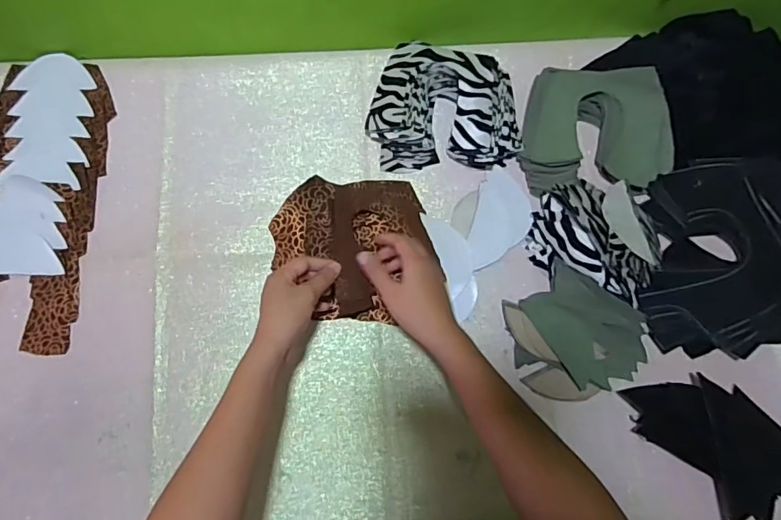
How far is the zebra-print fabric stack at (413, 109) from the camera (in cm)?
61.3
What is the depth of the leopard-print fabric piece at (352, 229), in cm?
55.7
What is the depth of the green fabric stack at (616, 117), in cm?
60.2
